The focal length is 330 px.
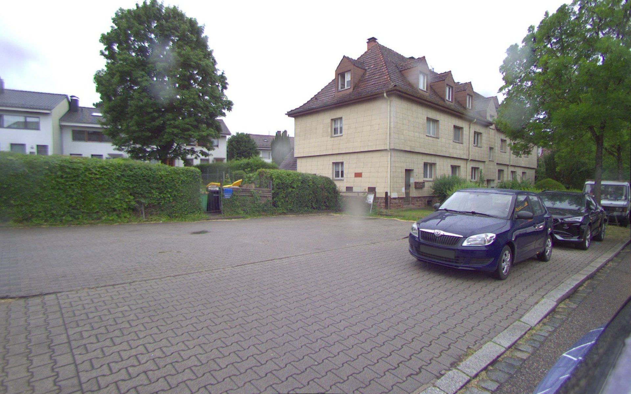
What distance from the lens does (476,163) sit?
82.2ft

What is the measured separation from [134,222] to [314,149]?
12821 mm

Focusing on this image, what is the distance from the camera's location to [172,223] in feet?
37.2

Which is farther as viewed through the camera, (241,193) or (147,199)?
(241,193)

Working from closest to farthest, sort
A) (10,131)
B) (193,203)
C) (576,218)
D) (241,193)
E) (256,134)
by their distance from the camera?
(576,218)
(193,203)
(241,193)
(10,131)
(256,134)

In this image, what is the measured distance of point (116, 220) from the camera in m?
10.9

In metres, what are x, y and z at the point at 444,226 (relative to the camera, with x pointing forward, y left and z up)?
(5.51, -2.25, -0.53)

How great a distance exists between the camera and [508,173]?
30156 millimetres

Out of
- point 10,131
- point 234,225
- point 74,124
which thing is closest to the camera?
point 234,225

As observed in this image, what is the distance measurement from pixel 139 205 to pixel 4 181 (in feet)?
11.8

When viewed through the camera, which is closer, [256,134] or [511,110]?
[511,110]

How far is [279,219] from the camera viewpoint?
13516mm

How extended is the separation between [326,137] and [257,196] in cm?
784

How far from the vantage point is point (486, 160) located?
26346 mm

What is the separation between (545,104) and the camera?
1278 centimetres

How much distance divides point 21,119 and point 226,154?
69.0 ft

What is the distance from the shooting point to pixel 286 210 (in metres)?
15.8

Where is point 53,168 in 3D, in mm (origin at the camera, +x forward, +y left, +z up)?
(9982, 7884, 732)

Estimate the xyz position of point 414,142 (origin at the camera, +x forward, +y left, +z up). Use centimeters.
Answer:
(1852, -584, 278)

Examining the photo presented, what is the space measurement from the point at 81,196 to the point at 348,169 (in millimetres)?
13423

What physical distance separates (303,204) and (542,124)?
1071 centimetres

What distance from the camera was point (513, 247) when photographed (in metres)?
5.41

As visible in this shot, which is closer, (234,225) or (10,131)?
(234,225)
